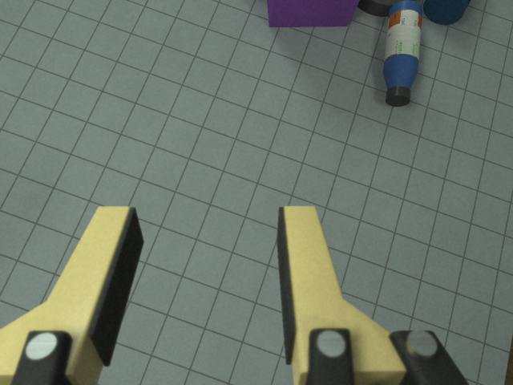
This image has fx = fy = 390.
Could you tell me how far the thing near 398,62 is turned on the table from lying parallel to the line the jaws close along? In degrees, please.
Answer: around 80 deg
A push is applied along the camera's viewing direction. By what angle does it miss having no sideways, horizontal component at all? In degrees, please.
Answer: around 14 deg
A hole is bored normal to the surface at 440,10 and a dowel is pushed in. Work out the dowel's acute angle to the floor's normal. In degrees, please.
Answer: around 90 deg
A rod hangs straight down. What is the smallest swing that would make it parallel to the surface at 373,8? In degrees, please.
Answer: around 0 deg
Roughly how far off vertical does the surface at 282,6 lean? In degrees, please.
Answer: around 0 deg
